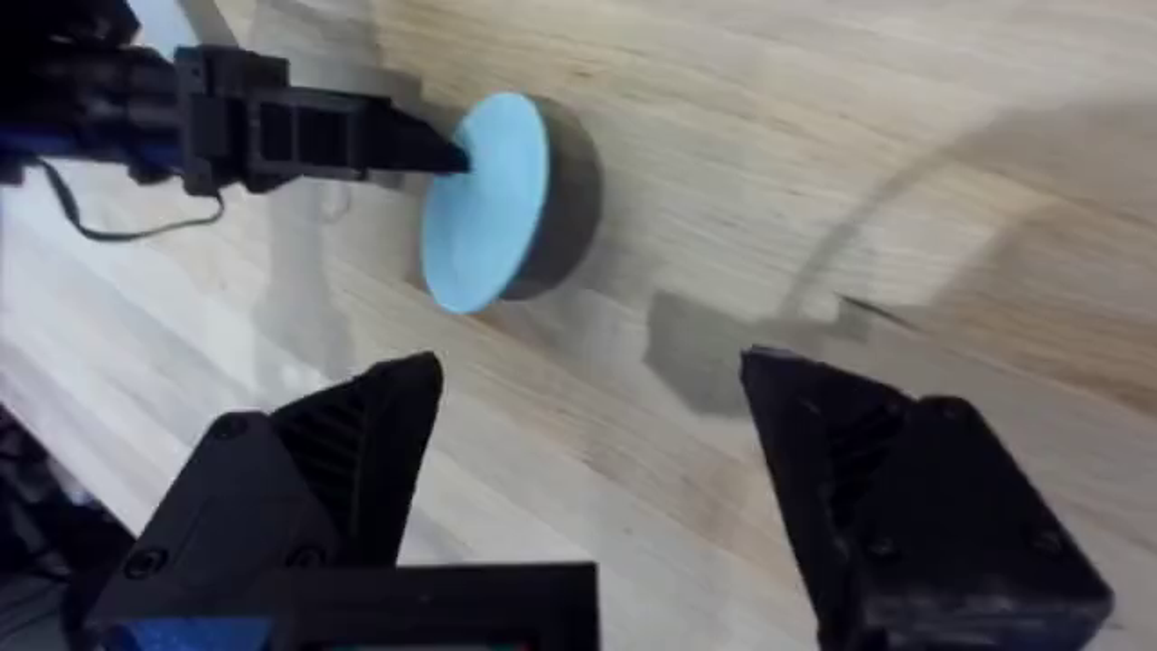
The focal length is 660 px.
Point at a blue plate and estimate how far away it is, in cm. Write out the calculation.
Position in the image: (483, 201)
Endpoints: (450, 309), (521, 97)
Apparent span = √((521 - 450)² + (309 - 97)²) = 224 px
Actual span ≈ 11.3 cm
Distance = focal length × actual span / apparent span = 660 × 11.3 / 224 = 33.3 cm
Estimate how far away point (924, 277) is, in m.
0.266
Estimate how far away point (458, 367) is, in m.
0.395
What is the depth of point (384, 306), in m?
0.420
